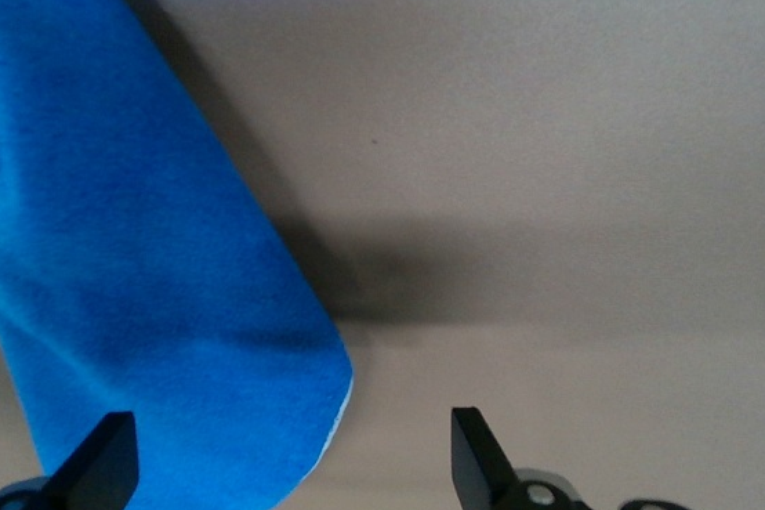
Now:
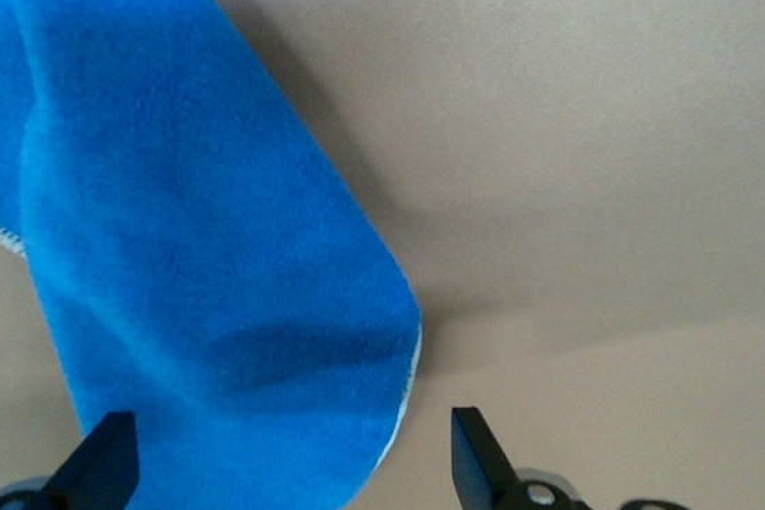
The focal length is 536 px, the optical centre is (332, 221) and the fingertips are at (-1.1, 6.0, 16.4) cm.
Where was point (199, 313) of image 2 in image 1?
[148, 361]
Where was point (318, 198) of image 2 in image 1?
[269, 280]
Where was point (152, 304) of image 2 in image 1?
[105, 351]
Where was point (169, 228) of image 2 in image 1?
[126, 288]
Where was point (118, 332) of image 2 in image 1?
[70, 363]
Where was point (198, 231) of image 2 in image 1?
[154, 293]
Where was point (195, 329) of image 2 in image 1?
[143, 375]
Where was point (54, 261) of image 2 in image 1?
[13, 304]
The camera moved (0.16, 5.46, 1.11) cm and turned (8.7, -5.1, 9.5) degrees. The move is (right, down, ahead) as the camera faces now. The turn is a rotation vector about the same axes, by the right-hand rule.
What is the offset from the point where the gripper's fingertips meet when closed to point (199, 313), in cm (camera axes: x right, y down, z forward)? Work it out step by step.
In image 1: (148, 361)
Lens distortion: small
Without the rotation = (148, 361) rotated by (-8.7, 5.1, -9.5) degrees = (224, 473)
Parallax in y = 473 − 313 = 160 px
Pixels from centre = 473 − 221 = 252 px
Depth = (focal length × move down − pixels from centre × move ahead) / parallax = (536 × 5.46 − 252 × 1.11) / 160 = (2926.56 − 279.72) / 160 = 2646.84 / 160 = 16.5 cm
Right of the camera = (x − centre x) × depth / focal length = (199 − 332) × 16.5 / 536 = -4.1 cm
Down from the camera = (y − centre y) × depth / focal length = (313 − 221) × 16.5 / 536 = 2.8 cm
From the fingertips = (right, down, depth) − fingertips = (-4.1, 2.8, 16.5) − (-1.1, 6.0, 16.4) = (-3.0, -3.2, 0.1) cm
Is that point where the fingertips would close? no
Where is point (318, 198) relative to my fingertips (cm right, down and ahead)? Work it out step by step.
In image 1: (269, 280)
Lens distortion: small
Without the rotation = (269, 280) rotated by (-8.7, 5.1, -9.5) degrees = (333, 369)
Parallax in y = 369 − 198 = 171 px
Pixels from centre = 369 − 221 = 148 px
Depth = (focal length × move down − pixels from centre × move ahead) / parallax = (536 × 5.46 − 148 × 1.11) / 171 = (2926.56 − 164.28) / 171 = 2762.28 / 171 = 16.2 cm
Right of the camera = (x − centre x) × depth / focal length = (318 − 332) × 16.2 / 536 = -0.4 cm
Down from the camera = (y − centre y) × depth / focal length = (198 − 221) × 16.2 / 536 = -0.7 cm
From the fingertips = (right, down, depth) − fingertips = (-0.4, -0.7, 16.2) − (-1.1, 6.0, 16.4) = (0.7, -6.7, -0.2) cm
Is that point where the fingertips would close? no
